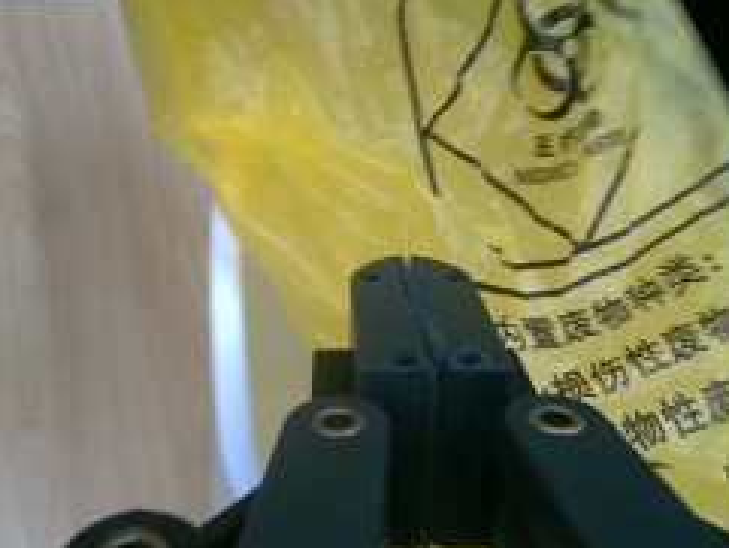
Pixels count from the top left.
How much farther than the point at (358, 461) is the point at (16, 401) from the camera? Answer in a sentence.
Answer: The camera's distance to the point at (16, 401) is greater than its distance to the point at (358, 461) by 19 cm.
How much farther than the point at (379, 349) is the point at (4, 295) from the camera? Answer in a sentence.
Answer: The camera's distance to the point at (4, 295) is greater than its distance to the point at (379, 349) by 19 cm.
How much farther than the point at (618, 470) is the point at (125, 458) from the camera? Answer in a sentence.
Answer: The camera's distance to the point at (125, 458) is greater than its distance to the point at (618, 470) by 19 cm.
